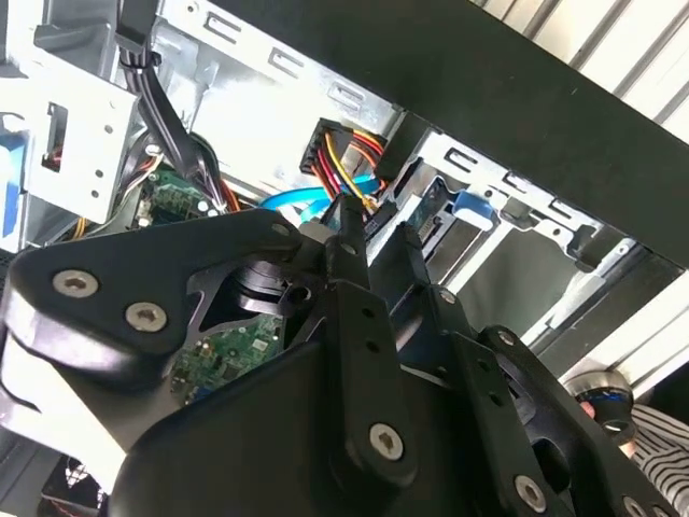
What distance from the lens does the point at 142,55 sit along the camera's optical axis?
0.169 meters

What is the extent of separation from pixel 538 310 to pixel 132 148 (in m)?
0.236

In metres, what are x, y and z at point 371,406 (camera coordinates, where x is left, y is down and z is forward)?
(-0.005, 0.024, 0.068)

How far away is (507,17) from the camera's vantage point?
0.908 ft

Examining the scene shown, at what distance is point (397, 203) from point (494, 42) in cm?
8.9

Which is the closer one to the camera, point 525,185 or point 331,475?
point 331,475

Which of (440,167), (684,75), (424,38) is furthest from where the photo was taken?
(684,75)

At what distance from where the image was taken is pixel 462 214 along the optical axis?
0.172 metres

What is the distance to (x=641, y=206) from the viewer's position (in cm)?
15.4

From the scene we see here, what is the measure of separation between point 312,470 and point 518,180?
0.131 metres

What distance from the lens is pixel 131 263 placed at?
77 millimetres

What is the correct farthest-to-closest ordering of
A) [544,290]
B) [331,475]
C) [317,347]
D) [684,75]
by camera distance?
[684,75] → [544,290] → [317,347] → [331,475]

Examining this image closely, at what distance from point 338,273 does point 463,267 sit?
105 mm

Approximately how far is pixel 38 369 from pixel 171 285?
23 mm

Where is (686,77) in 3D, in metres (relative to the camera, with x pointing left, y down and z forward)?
(-0.238, -0.124, 0.292)

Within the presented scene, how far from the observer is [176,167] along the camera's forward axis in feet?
0.768

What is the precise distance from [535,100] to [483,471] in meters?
0.116

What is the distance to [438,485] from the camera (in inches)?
2.69

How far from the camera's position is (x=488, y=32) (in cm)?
12.7

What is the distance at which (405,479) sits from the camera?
0.194ft

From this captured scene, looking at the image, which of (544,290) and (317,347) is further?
(544,290)

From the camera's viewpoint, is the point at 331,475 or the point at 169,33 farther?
the point at 169,33

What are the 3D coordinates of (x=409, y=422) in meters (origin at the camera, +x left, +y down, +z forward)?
(-0.011, 0.027, 0.068)
